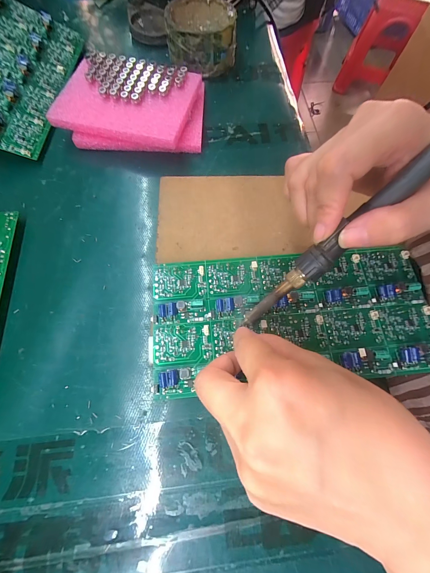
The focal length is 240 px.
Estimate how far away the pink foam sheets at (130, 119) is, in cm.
26.5
